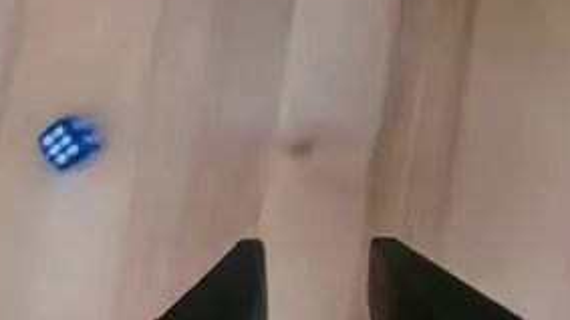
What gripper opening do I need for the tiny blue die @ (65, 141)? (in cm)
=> 2.0 cm.
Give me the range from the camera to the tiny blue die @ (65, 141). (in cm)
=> 20.3 cm.
